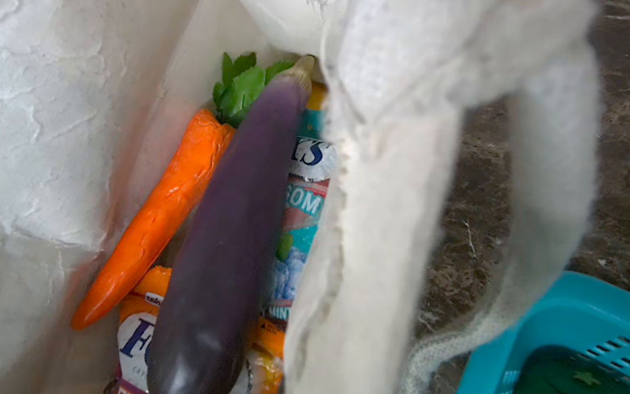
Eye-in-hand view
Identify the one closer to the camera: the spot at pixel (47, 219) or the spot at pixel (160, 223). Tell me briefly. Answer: Going with the spot at pixel (47, 219).
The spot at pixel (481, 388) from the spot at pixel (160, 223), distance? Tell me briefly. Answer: Roughly 175 millimetres.
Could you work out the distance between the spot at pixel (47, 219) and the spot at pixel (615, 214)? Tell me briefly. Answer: Approximately 333 millimetres.
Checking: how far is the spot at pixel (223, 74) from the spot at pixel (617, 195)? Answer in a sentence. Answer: That's roughly 268 millimetres.
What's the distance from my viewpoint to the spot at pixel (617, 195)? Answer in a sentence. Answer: The depth is 268 millimetres.
